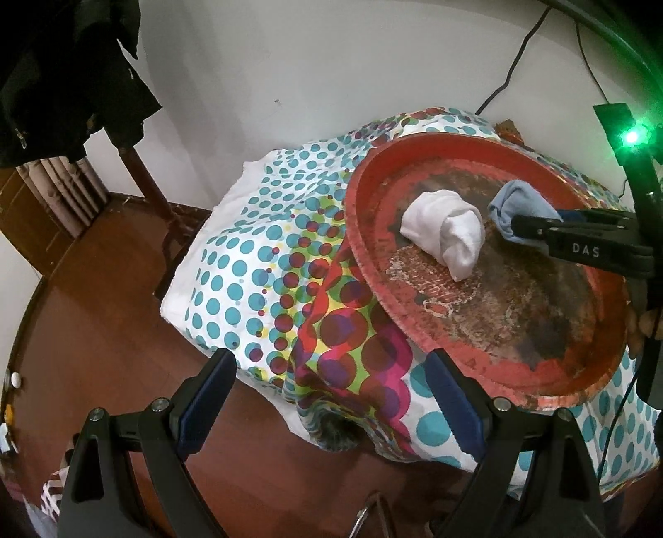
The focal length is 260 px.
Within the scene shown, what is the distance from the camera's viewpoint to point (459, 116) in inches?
12.43

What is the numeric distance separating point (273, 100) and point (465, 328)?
620 millimetres

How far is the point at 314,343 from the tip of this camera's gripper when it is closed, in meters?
0.049

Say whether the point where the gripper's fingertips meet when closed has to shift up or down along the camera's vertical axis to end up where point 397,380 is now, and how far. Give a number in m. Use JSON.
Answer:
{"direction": "down", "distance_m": 0.032}

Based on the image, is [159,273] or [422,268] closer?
[422,268]

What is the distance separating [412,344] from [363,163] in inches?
6.67

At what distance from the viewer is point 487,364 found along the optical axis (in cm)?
15.1

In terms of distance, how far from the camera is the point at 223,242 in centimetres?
38.4

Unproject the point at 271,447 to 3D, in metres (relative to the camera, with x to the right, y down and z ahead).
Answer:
(-0.184, 0.522, 0.654)

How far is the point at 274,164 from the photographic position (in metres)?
0.537

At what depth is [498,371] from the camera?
0.482ft

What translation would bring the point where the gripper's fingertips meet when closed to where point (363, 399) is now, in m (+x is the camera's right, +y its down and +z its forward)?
(0.023, 0.047, 0.029)

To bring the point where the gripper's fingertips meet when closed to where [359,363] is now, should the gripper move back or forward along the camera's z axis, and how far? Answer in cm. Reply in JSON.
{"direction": "forward", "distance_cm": 3.5}

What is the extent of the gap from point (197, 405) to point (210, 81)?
2.516ft

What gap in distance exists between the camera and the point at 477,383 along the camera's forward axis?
7.6cm

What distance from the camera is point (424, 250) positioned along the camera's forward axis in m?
0.209

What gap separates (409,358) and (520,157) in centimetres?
30.9

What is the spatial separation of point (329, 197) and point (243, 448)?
77.4 cm

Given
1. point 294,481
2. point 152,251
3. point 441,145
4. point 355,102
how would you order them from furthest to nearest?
point 152,251 > point 294,481 > point 355,102 > point 441,145

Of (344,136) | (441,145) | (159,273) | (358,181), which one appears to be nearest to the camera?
(358,181)

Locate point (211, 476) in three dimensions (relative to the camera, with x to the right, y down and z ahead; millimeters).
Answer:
(-397, 661, 595)

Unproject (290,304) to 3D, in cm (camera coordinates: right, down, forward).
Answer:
(-5.4, 3.4, 34.6)

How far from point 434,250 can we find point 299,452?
73.1 centimetres

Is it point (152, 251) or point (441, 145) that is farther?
point (152, 251)

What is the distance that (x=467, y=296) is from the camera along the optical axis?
0.183 m

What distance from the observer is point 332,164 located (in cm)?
49.3

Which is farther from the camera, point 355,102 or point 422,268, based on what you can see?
point 355,102
